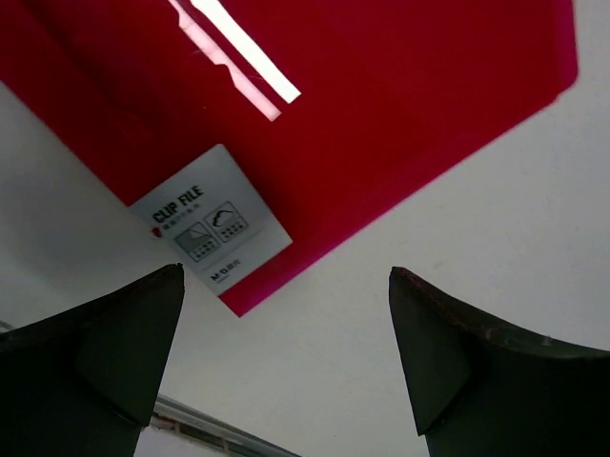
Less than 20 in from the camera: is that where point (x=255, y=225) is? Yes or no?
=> yes
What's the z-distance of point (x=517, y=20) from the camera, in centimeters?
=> 19.1
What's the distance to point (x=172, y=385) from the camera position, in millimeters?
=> 253
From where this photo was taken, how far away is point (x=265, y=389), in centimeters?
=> 28.2
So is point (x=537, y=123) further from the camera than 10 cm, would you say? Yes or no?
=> yes
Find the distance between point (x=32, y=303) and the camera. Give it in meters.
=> 0.197
